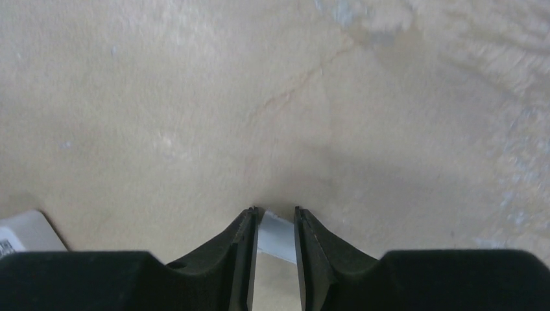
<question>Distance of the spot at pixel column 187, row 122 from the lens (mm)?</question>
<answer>140 mm</answer>
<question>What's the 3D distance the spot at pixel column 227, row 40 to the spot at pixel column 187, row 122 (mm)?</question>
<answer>44 mm</answer>
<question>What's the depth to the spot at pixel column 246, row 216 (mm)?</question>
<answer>126 mm</answer>
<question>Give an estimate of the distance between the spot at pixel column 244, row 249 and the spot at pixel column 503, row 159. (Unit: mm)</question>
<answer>133 mm</answer>
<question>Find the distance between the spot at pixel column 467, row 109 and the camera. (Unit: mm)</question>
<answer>132 mm</answer>
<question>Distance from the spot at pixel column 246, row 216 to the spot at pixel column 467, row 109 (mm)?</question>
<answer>115 mm</answer>
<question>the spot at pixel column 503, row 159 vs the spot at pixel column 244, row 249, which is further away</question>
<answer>The spot at pixel column 503, row 159</answer>
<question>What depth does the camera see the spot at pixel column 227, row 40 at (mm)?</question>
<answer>127 mm</answer>
